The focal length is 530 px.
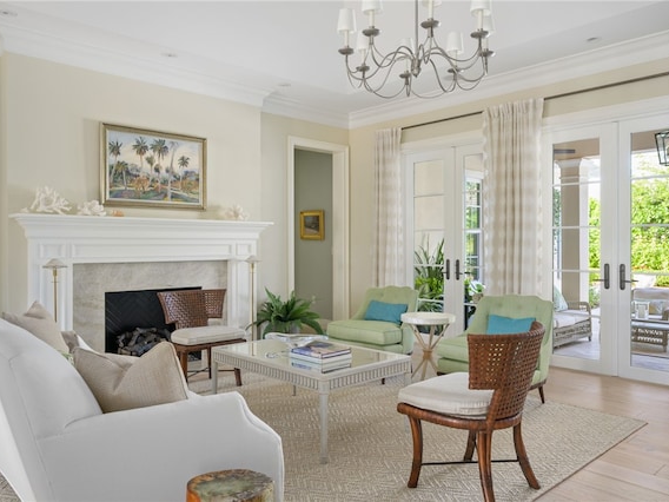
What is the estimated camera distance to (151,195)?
5062mm

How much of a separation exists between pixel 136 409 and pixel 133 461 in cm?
17

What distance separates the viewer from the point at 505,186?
5415 millimetres

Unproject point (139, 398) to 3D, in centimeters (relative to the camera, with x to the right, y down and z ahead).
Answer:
(-70, 53, 188)

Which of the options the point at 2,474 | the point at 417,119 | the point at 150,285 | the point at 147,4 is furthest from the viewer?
the point at 417,119

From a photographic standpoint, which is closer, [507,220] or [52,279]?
[52,279]

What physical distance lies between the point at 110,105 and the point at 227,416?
3868mm

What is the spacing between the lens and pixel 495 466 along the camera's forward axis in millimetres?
2926

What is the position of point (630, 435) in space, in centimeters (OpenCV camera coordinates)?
(190, 118, 341)

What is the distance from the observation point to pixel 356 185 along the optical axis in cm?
711

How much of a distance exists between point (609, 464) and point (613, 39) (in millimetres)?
3534

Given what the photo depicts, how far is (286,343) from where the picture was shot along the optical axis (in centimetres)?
396

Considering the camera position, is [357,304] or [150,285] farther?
[357,304]

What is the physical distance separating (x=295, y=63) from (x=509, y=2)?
6.91 feet

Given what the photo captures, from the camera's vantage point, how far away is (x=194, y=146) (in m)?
5.37

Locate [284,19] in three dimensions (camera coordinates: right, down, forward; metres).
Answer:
(-0.46, -2.11, 4.79)

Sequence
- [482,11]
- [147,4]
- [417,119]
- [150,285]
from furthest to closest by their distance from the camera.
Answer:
1. [417,119]
2. [150,285]
3. [147,4]
4. [482,11]

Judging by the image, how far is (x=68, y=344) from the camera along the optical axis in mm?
3331

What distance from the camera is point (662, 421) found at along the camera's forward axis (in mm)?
3688

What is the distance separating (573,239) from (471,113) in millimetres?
1756

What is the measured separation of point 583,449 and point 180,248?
3.84 m

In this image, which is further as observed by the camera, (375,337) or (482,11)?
(375,337)

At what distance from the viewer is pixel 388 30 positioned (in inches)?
204
